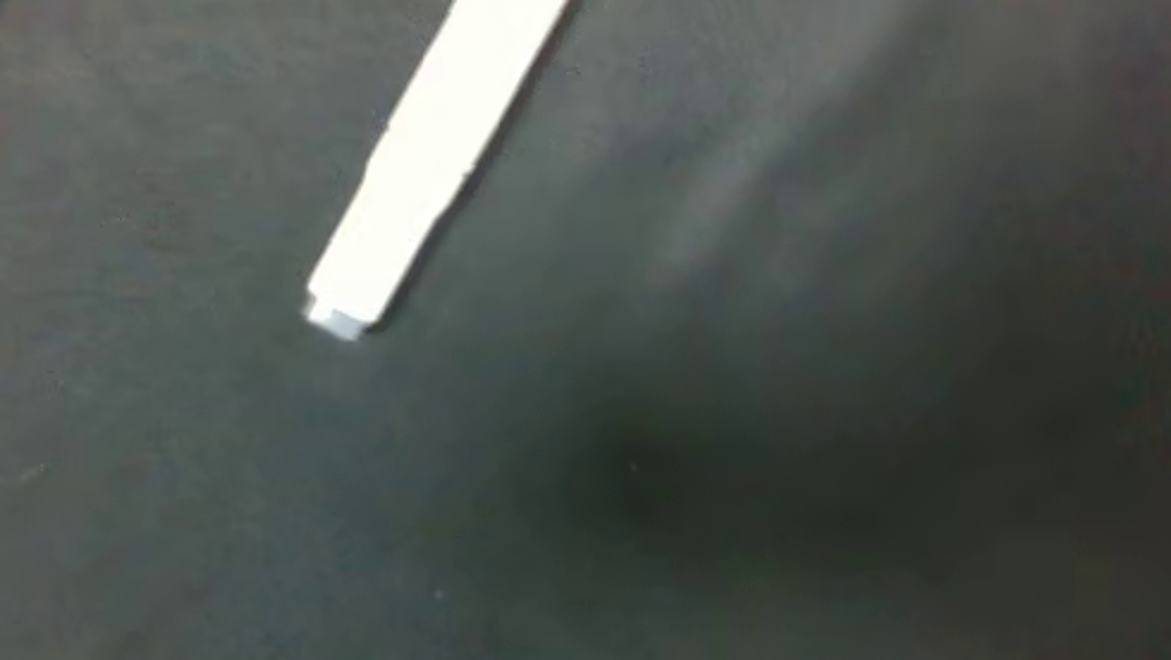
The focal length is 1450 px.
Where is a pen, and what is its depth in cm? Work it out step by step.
Position in the image: (479, 75)
Endpoints: (423, 60), (511, 109)
Apparent size = √((511 - 423)² + (109 - 60)²) = 101 px
True size ≈ 1.8 cm
Distance from the camera = focal length · true size / apparent size = 1450 · 1.8 / 101 = 25.8 cm
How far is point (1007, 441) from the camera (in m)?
0.29
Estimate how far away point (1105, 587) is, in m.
0.30
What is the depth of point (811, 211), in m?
0.28
